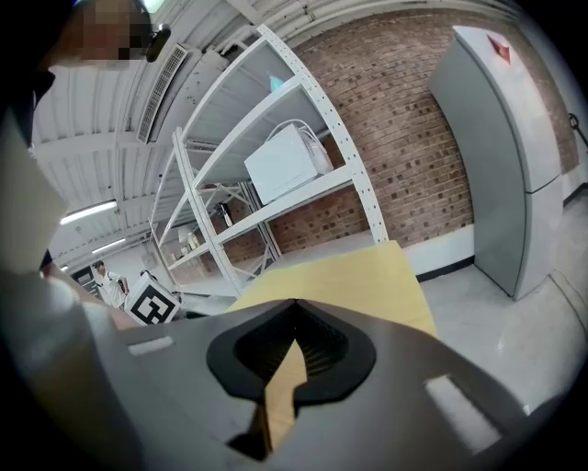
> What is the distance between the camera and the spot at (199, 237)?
Close to 201.9cm.
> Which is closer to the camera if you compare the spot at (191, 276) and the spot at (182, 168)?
The spot at (182, 168) is nearer.
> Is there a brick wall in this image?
yes
